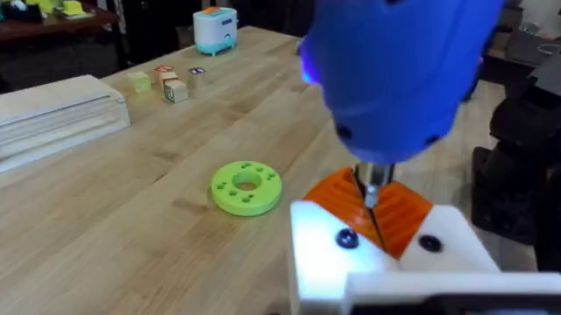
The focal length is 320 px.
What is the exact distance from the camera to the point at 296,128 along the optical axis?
0.56m

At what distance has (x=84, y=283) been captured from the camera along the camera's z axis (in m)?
0.30

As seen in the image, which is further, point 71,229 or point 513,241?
point 513,241

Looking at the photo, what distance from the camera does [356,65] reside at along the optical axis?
0.253ft

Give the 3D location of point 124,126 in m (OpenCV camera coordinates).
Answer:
(-0.246, -0.055, 0.509)

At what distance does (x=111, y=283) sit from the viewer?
30.0 centimetres

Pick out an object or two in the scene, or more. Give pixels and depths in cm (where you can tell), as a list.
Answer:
- wooden box (53,110): 45.0 cm
- white holder (385,262)

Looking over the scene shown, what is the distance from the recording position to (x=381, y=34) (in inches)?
2.72

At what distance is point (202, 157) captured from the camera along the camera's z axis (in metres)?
0.47

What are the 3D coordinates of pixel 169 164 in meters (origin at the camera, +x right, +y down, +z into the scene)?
(-0.152, 0.006, 0.446)

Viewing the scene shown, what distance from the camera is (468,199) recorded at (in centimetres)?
44.0

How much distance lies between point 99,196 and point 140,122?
0.588 ft

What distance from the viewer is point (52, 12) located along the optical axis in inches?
52.42

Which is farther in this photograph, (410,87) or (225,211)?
(225,211)

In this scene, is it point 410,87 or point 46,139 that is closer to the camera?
point 410,87

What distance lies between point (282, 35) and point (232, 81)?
1.344 ft

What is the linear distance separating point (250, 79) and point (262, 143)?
0.25 meters

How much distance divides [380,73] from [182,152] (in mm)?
429
